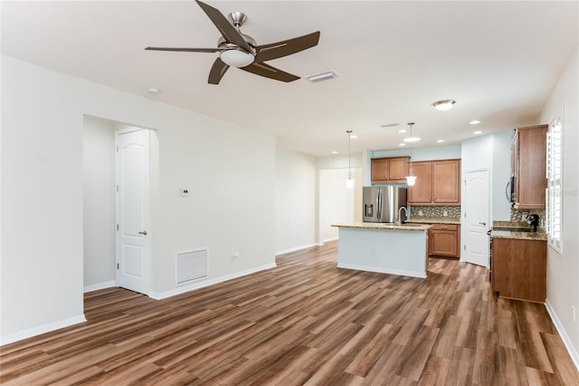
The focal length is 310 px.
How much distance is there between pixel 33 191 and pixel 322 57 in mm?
3238

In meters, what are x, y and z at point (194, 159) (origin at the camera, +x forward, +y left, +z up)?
(4.95, 1.51, 0.53)

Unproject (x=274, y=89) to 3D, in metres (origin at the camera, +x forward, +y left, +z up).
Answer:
(3.82, 0.18, 1.28)

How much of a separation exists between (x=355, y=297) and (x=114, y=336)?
121 inches

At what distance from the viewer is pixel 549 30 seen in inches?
97.6

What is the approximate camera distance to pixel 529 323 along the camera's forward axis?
11.6 ft

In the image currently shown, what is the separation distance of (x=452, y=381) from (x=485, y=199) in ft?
17.0

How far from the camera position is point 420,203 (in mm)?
7941

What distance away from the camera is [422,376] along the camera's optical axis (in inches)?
97.9

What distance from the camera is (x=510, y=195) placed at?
5.47 metres

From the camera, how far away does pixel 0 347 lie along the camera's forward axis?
115 inches

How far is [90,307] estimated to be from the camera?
159 inches

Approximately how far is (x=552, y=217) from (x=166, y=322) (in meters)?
4.72

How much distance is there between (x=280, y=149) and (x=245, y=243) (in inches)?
124

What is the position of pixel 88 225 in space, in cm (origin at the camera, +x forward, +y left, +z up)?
(478, 311, -50)

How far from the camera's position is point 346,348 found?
9.73ft

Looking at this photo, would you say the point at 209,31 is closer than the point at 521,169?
Yes

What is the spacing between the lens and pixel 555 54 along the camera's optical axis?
2.91 metres

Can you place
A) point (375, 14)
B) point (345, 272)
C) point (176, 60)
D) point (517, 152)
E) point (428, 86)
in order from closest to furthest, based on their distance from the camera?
point (375, 14)
point (176, 60)
point (428, 86)
point (517, 152)
point (345, 272)

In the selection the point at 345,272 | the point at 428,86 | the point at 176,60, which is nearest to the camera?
the point at 176,60

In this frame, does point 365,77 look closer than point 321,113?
Yes

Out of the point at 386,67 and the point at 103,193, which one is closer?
the point at 386,67

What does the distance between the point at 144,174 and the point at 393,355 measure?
4.05 m
